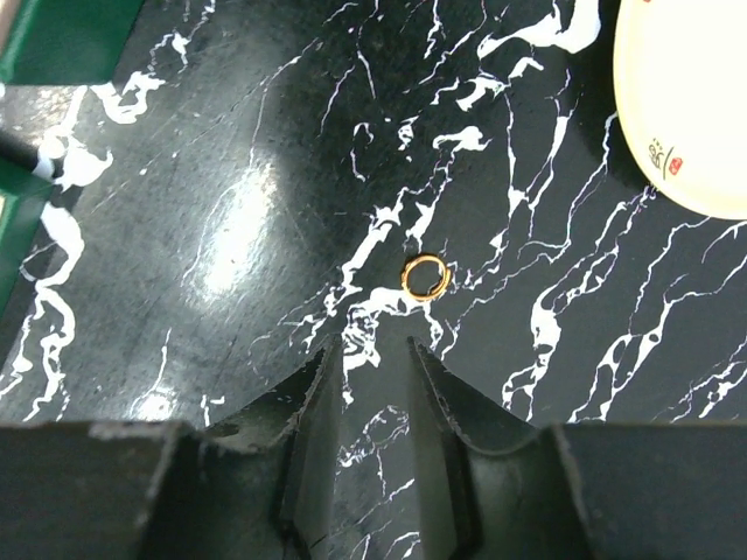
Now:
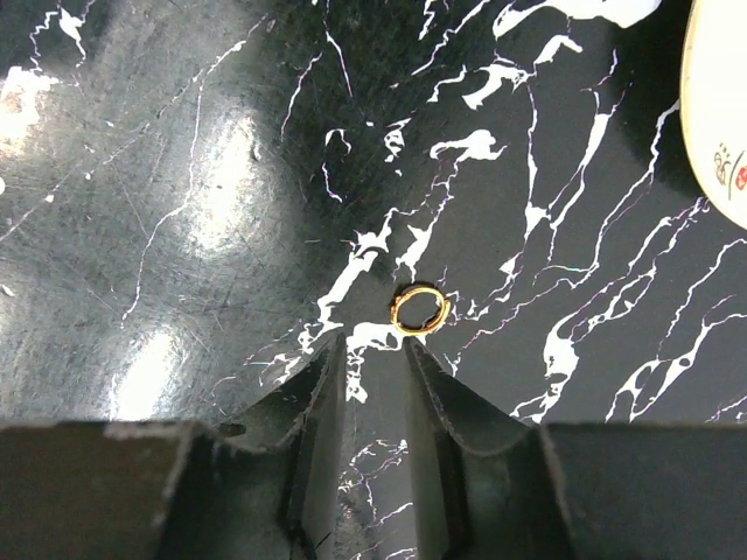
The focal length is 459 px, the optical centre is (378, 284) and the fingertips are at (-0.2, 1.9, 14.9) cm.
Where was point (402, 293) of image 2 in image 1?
[411, 261]
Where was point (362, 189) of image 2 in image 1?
[380, 171]
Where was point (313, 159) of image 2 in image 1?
[344, 146]
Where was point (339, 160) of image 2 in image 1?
[363, 147]
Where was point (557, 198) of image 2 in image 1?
[532, 184]
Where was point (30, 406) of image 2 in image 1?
[95, 358]
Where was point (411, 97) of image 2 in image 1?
[418, 100]
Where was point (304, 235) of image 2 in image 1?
[334, 208]
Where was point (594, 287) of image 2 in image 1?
[569, 262]
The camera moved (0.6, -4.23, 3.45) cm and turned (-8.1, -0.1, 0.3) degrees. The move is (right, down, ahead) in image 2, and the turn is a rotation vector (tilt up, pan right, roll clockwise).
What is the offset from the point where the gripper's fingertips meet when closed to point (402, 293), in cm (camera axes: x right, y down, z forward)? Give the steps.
Same point in image 1: (411, 261)
Lens distortion: small
With the camera's turn undone = (411, 261) rotated by (8.1, 0.1, -0.3) degrees = (412, 195)
Disparity in y = 195 − 293 = -98 px
Pixels from centre = 195 − 284 = -89 px
Depth = (focal length × move down − pixels from centre × move ahead) / disparity = (459 × (-4.23) − (-89) × 3.45) / (-98) = (-1941.57 − (-307.05)) / (-98) = -1634.52 / (-98) = 16.7 cm
Right of the camera = (x − centre x) × depth / focal length = (402 − 378) × 16.7 / 459 = 0.9 cm
Down from the camera = (y − centre y) × depth / focal length = (293 − 284) × 16.7 / 459 = 0.3 cm
Offset = (right, down, depth) − fingertips = (0.9, 0.3, 16.7) − (-0.2, 1.9, 14.9) = (1.1, -1.6, 1.8) cm
If I closed now, would that point be between the fingertips? no
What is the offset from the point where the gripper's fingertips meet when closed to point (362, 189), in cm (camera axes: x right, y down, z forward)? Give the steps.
Same point in image 1: (380, 171)
Lens distortion: small
With the camera's turn undone = (380, 171) rotated by (8.1, 0.1, -0.3) degrees = (380, 99)
Disparity in y = 99 − 189 = -90 px
Pixels from centre = 99 − 284 = -185 px
Depth = (focal length × move down − pixels from centre × move ahead) / disparity = (459 × (-4.23) − (-185) × 3.45) / (-90) = (-1941.57 − (-638.25)) / (-90) = -1303.32 / (-90) = 14.5 cm
Right of the camera = (x − centre x) × depth / focal length = (362 − 378) × 14.5 / 459 = -0.5 cm
Down from the camera = (y − centre y) × depth / focal length = (189 − 284) × 14.5 / 459 = -3.0 cm
Offset = (right, down, depth) − fingertips = (-0.5, -3.0, 14.5) − (-0.2, 1.9, 14.9) = (-0.3, -4.9, -0.4) cm
If I closed now, would that point be between the fingertips? no
